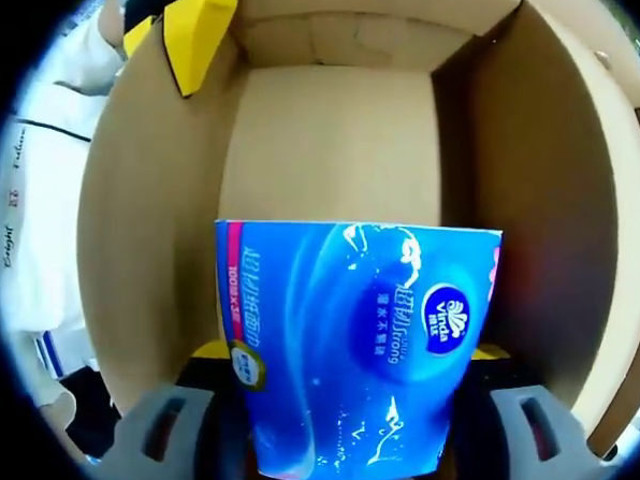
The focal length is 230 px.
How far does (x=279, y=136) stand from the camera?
0.397 ft

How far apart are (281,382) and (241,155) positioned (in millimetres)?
120

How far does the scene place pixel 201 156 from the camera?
0.10 m

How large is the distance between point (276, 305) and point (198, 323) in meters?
0.08

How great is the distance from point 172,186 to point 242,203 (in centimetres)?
4.6

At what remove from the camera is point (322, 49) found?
0.327ft

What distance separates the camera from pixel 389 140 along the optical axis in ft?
0.37

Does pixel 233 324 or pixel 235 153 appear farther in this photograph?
pixel 235 153

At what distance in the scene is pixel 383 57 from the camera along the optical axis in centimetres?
9.9

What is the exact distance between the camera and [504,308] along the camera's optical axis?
7.1cm

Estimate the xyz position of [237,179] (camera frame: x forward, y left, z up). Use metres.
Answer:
(0.124, 0.049, 0.035)

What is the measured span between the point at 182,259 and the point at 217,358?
4.9cm

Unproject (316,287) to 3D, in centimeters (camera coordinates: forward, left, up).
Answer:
(5.6, 0.1, -1.2)

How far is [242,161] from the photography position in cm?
12.4

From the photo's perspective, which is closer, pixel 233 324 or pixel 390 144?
pixel 233 324

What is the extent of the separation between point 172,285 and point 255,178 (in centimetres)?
7.3

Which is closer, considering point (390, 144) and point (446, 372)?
point (446, 372)

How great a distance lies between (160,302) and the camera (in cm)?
7.8

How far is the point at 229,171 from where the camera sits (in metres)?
0.12

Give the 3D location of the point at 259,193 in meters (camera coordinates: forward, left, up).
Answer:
(0.122, 0.034, 0.026)

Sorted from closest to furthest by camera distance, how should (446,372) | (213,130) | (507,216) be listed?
(446,372) → (507,216) → (213,130)

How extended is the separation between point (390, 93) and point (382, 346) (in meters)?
0.13

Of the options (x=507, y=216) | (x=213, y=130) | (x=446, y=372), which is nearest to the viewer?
(x=446, y=372)
